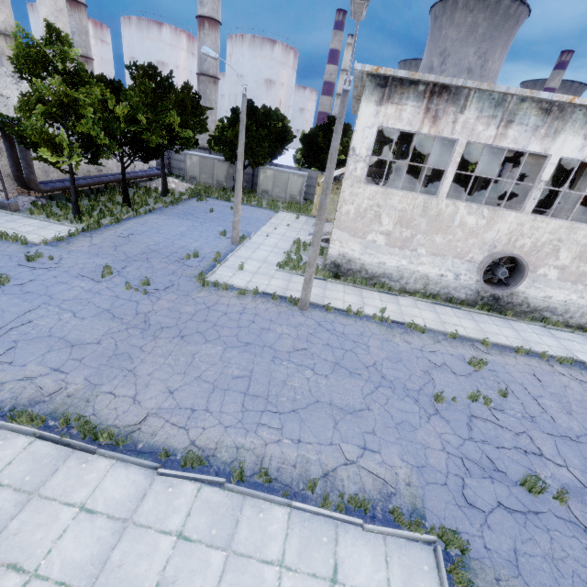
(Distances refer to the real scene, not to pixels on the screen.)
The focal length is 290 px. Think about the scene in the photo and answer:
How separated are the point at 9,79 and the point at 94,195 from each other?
797 centimetres

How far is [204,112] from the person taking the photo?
25.3 metres

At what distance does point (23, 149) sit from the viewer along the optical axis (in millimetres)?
18828

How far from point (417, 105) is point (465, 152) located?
66.6ft

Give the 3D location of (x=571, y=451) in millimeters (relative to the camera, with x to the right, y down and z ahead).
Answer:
(8277, 4704, 8727)

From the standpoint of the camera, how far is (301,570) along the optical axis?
5.41m

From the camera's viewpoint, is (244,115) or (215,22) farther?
(215,22)

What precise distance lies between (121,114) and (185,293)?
14.0 m

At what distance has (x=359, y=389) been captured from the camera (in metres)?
9.70

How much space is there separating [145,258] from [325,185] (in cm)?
1061

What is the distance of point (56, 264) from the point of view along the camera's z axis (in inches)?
544

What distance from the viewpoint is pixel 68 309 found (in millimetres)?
11016

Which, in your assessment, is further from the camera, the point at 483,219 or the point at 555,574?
the point at 483,219

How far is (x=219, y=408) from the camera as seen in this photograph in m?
8.20

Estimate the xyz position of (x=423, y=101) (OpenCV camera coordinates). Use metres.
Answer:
(5.77, -8.54, 13.05)

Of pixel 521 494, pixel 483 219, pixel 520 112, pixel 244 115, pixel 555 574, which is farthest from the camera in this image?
pixel 244 115

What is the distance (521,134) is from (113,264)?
20.0m

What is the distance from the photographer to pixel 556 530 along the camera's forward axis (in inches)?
264

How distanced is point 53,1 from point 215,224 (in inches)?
1291

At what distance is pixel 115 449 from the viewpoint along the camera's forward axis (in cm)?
679

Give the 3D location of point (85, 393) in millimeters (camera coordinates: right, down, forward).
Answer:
(-5635, 2724, 7961)

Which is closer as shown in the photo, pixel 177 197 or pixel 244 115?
pixel 244 115

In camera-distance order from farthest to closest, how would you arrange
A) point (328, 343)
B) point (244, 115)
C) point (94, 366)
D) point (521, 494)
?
point (244, 115)
point (328, 343)
point (94, 366)
point (521, 494)
